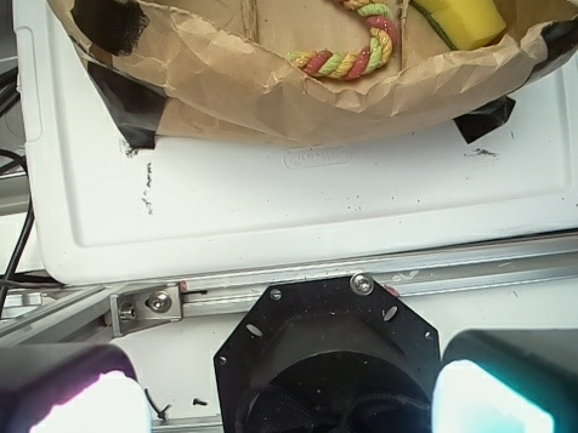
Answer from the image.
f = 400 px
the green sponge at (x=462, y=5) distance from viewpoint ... 25.9 centimetres
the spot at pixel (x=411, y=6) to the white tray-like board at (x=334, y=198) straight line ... 14.8 centimetres
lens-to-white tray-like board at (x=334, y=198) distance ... 29.3 centimetres
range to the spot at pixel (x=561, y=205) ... 29.7 centimetres
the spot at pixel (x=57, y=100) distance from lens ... 28.7 centimetres
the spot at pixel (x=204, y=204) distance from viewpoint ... 28.9 centimetres
